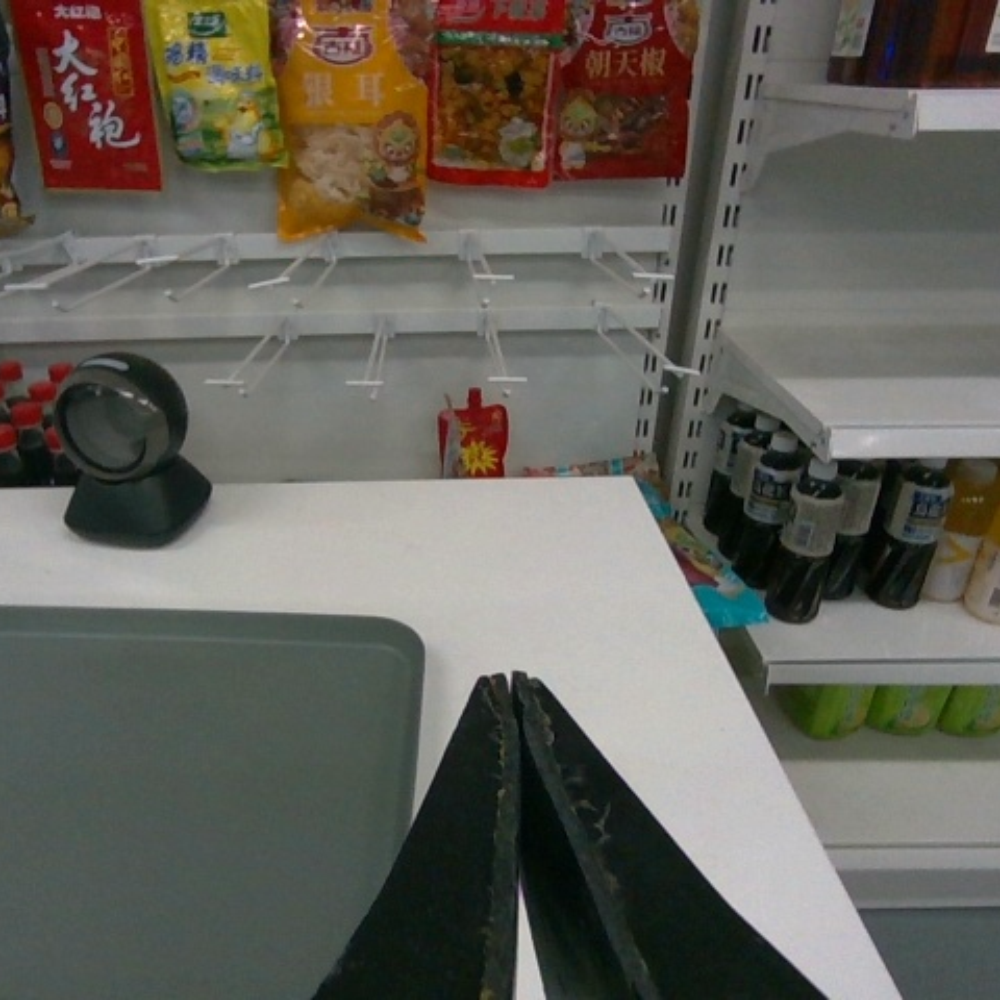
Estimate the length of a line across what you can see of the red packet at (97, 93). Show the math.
Actual size ≈ 13.8 cm
Opposite edges: (30, 102), (150, 87)
Size in pixels = √((150 - 30)² + (102 - 87)²) = 121 px
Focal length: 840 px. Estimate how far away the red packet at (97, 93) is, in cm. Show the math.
Distance = focal length × actual size / size in pixels = 840 × 13.8 / 121 = 95.8 cm
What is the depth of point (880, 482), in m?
0.989
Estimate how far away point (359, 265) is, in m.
1.060
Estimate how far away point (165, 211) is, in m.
1.019
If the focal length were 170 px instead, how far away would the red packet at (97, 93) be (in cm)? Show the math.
Distance = focal length × actual size / size in pixels = 170 × 13.8 / 121 = 19.4 cm
